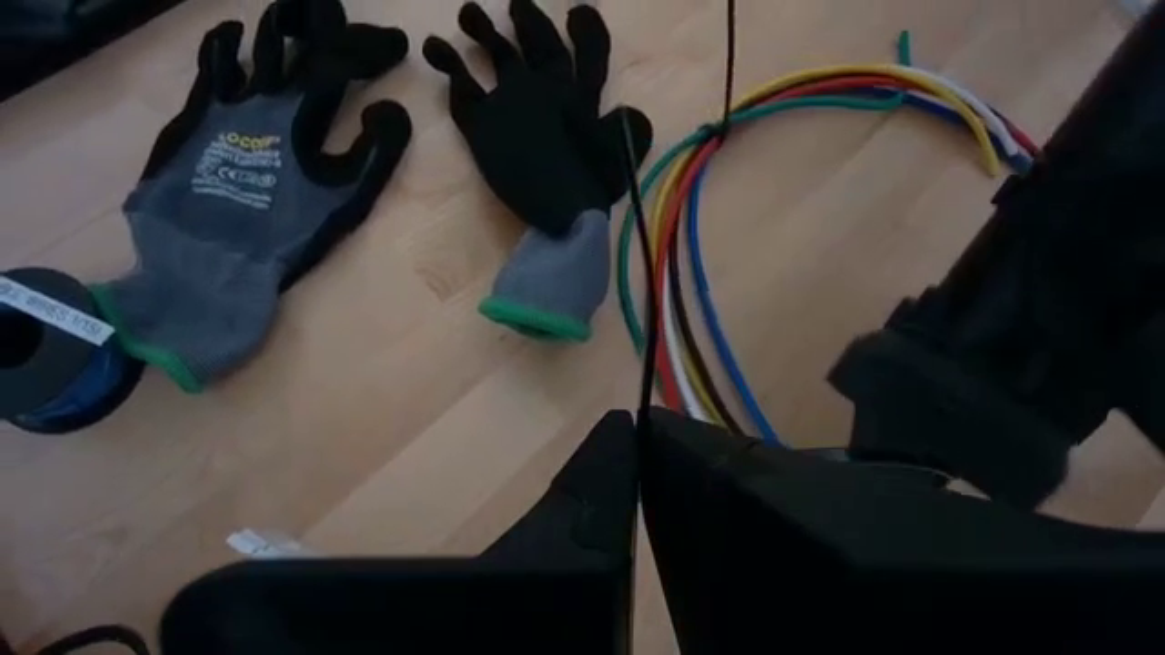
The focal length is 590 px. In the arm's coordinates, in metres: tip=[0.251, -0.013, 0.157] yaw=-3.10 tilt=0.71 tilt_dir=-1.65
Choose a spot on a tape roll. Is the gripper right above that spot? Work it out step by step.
Tape roll: pixel (44, 346)
Where the gripper would land: (573, 504)
Error right in the image ≈ -0.226 m
Error up in the image ≈ 0.060 m
Image right, in the arm's axes = (cos(yaw), sin(yaw)) = (cos(-3.10), sin(-3.10)) = (-0.999, -0.042)
Image up, in the arm's axes = (-sin(yaw), cos(yaw)) = (0.042, -0.999)
Move = error right · image right + error up · image up = -0.226 · (-0.999, -0.042) + 0.060 · (0.042, -0.999) = (0.228, -0.050) m
Goal = tip + move = (0.251, -0.013) + (0.228, -0.050) = (0.479, -0.063) m
Length of the move = √(0.228² + (-0.050)²) = 0.233 m
Lined up (within 0.02 m)? 0.233 ≥ 0.02, so no
